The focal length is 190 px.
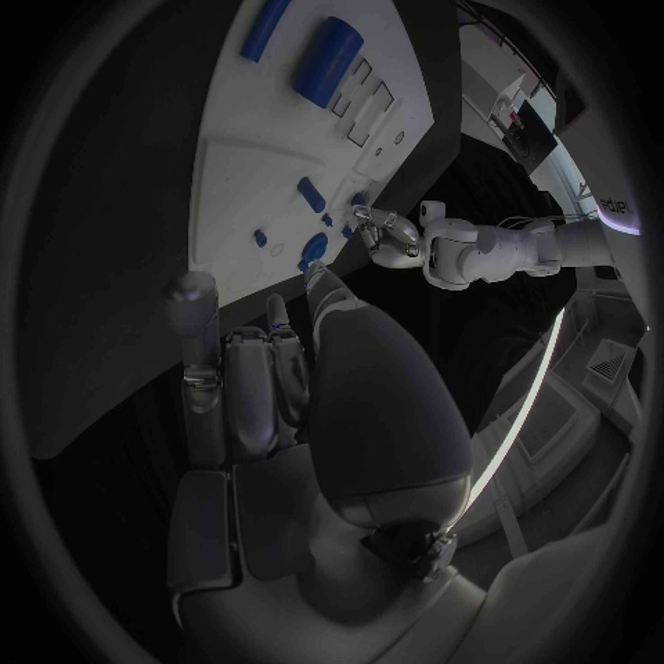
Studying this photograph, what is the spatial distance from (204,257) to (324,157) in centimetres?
17.1

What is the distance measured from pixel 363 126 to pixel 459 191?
4.227ft

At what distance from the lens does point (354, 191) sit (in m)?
0.289

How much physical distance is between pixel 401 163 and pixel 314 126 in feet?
0.908

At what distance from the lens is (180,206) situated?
0.125m

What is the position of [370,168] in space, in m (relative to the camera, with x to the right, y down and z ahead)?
(0.072, -0.216, 0.258)

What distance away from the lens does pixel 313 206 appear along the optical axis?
7.43 inches

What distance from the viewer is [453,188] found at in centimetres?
93.1

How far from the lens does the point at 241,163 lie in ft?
0.403

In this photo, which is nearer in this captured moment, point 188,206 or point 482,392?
point 188,206

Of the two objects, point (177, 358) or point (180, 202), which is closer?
point (180, 202)

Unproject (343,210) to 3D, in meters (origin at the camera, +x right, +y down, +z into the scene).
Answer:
(0.033, -0.186, 0.330)

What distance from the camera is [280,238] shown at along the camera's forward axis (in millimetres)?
248

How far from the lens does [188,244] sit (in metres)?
0.158

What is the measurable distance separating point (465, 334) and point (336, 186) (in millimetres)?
936

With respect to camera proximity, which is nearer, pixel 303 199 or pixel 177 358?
pixel 303 199

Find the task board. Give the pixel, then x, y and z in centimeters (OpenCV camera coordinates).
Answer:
(242, 166), at (-7.2, -11.3, 12.6)

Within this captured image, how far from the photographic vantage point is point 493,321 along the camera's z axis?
31.66 inches
